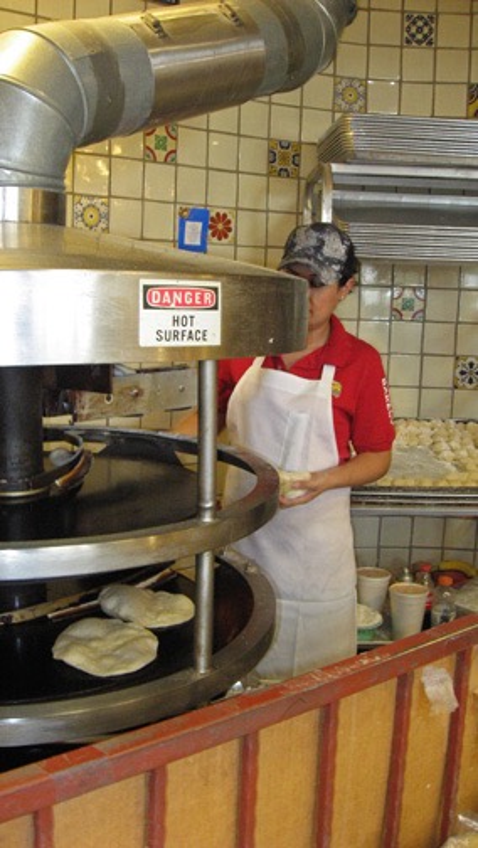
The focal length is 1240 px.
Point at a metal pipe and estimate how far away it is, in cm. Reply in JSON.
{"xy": [204, 515], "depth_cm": 213.6}
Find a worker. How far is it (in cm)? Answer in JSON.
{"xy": [310, 443], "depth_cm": 331.5}
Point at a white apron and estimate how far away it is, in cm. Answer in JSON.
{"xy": [305, 527], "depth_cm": 331.7}
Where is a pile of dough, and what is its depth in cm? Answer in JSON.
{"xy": [105, 646], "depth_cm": 229.1}
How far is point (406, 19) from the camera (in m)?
4.268
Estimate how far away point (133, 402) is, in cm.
226.6
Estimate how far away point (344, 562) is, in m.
3.390
